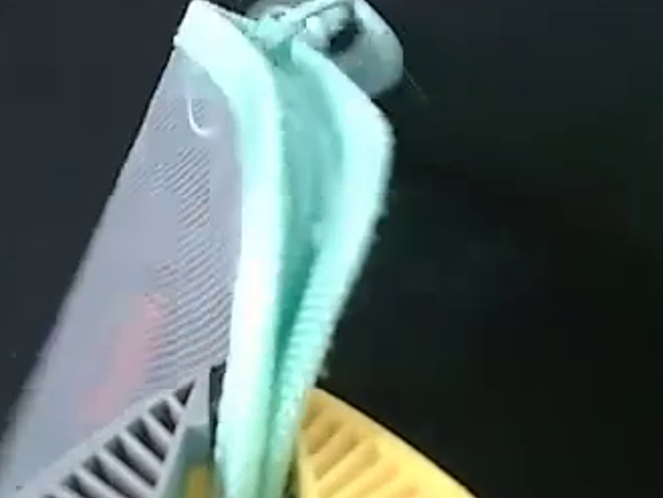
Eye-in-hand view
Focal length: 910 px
Q: Need depth of the surface at (127, 97) from the camera. [centimetres]
A: about 26.5 cm
Q: Need depth of the surface at (49, 150) from the camera. [centimetres]
A: about 26.3 cm
Q: Need depth of the surface at (260, 353) from the camera. [centimetres]
A: about 11.6 cm
Q: Need depth of the surface at (297, 440) from the camera. [centimetres]
A: about 11.5 cm
Q: Need depth of the surface at (516, 464) from the camera. [centimetres]
A: about 22.5 cm
Q: Need depth of the surface at (579, 376) from the camera. [centimetres]
A: about 22.9 cm
Q: From this vantage point, how far off is the surface at (575, 347)? [centimetres]
A: about 23.1 cm
